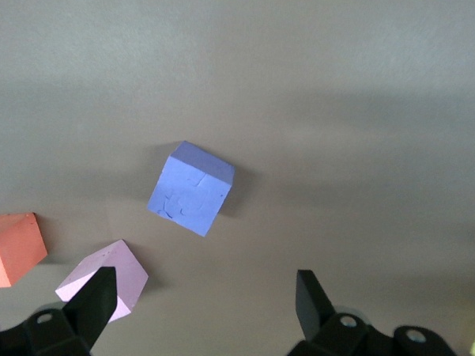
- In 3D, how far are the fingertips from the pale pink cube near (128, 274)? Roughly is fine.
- around 22 cm
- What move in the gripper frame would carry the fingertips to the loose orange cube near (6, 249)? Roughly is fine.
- left: 22 cm, down: 4 cm, forward: 15 cm
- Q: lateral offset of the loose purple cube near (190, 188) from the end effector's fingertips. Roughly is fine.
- left: 2 cm
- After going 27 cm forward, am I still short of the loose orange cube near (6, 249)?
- no
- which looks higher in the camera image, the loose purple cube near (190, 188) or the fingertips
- the loose purple cube near (190, 188)
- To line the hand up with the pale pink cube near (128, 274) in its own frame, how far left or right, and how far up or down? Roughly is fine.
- left: 10 cm, down: 7 cm
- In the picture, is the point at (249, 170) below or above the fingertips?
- above
